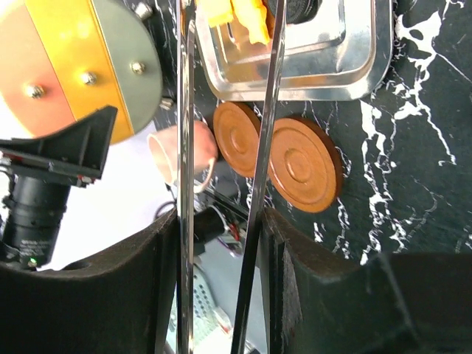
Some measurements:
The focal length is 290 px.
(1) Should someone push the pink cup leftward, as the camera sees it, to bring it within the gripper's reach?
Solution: No.
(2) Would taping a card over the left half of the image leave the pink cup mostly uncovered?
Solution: No.
